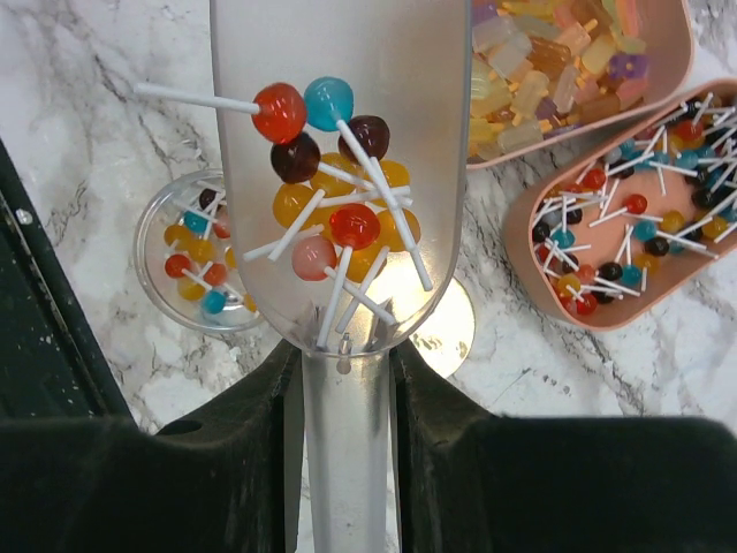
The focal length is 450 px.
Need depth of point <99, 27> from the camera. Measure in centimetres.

around 26.0 centimetres

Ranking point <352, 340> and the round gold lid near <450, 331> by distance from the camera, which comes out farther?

the round gold lid near <450, 331>

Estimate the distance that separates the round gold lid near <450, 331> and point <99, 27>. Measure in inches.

around 11.0 inches

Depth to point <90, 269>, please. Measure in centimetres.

around 26.8 centimetres

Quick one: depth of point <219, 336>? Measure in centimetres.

around 28.3 centimetres

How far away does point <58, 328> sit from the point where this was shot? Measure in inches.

around 10.6 inches

